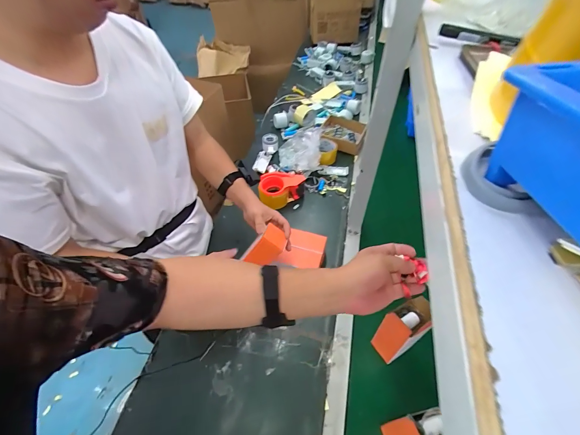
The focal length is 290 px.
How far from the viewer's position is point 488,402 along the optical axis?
0.14 metres

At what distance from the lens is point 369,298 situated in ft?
1.28

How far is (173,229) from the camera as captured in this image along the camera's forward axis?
667mm

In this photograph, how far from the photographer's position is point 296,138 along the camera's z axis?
1.07m

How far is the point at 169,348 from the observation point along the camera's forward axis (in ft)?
2.21

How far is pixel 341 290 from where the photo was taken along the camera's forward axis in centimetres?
39.1

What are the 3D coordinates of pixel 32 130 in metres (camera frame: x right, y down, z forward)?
(-0.363, -0.122, 0.405)

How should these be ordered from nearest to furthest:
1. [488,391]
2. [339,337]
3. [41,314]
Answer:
1. [488,391]
2. [41,314]
3. [339,337]

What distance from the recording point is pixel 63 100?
0.43m

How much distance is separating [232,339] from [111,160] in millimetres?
459

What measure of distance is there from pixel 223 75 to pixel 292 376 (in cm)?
198.6

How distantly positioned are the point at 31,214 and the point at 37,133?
4.78 inches

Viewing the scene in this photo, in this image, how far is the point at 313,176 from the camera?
3.316 feet

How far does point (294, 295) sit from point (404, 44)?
428 mm

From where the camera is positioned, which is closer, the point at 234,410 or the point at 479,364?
the point at 479,364

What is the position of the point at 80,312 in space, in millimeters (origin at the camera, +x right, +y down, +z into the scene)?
(-186, 84, 254)

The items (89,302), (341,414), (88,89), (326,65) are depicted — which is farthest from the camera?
(326,65)

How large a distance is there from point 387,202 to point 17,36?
64.5 cm

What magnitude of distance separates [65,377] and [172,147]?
1.34 m

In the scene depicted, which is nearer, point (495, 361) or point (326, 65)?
point (495, 361)

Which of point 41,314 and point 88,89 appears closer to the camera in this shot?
point 41,314

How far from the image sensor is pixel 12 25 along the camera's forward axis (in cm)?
35.4

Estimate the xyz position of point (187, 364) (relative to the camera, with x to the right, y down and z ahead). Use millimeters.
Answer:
(-230, 329, 643)
